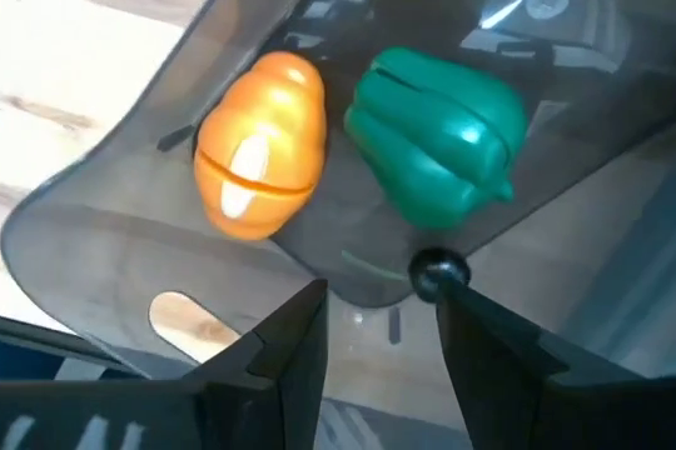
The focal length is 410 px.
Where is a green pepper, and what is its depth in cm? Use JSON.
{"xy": [435, 118], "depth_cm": 11.2}
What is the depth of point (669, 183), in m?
0.156
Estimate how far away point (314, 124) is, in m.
0.135
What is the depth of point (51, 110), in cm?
16.8
